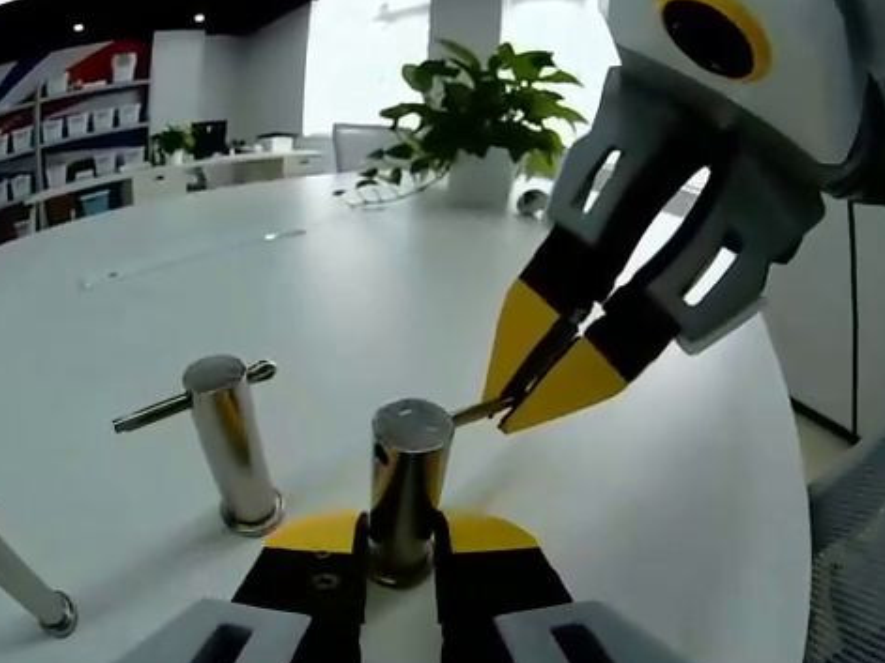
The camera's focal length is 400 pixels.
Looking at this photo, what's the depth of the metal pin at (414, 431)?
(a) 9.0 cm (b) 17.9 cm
(a) 9.0 cm

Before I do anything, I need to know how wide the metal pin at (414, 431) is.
1.7 cm

